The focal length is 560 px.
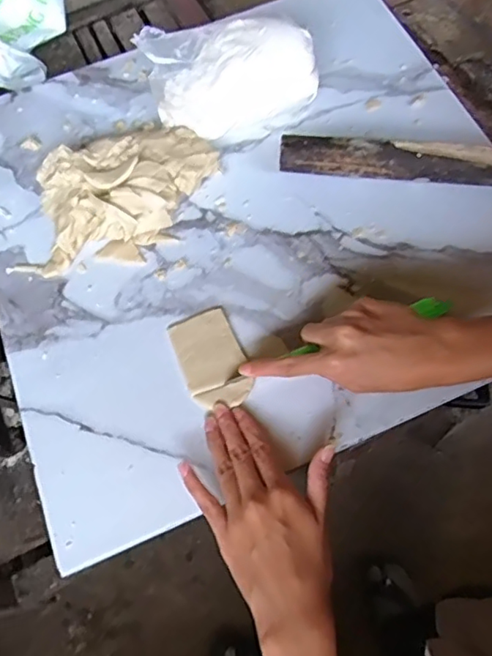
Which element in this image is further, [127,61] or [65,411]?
[127,61]

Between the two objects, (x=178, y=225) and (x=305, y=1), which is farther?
(x=305, y=1)

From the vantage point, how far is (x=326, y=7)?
0.60 m

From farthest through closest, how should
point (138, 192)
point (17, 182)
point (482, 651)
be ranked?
point (17, 182), point (138, 192), point (482, 651)

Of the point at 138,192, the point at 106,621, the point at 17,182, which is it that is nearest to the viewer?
the point at 138,192

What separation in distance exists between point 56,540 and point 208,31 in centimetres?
45.1

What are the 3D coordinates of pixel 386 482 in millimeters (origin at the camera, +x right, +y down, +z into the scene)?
(328, 356, 1281)

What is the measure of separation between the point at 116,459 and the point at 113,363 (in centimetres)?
8.2

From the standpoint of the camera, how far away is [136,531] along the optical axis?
435 millimetres

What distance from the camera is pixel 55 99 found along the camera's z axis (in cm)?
62.0

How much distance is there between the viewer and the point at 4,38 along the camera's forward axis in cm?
87.5

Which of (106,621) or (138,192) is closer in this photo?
(138,192)

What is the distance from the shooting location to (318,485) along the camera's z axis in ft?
1.32

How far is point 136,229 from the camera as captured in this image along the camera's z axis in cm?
51.4

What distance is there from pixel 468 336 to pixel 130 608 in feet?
3.43

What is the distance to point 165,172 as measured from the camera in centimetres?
52.2

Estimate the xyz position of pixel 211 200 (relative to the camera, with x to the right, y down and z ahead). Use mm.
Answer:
(-32, -123, 543)

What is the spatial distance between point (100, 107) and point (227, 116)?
15.4 cm

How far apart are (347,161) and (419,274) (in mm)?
124

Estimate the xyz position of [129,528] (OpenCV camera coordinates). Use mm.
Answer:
(-87, 151, 437)

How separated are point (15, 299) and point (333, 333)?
0.988ft

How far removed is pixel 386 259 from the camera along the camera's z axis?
49.8cm

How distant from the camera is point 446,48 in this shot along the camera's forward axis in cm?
60.3
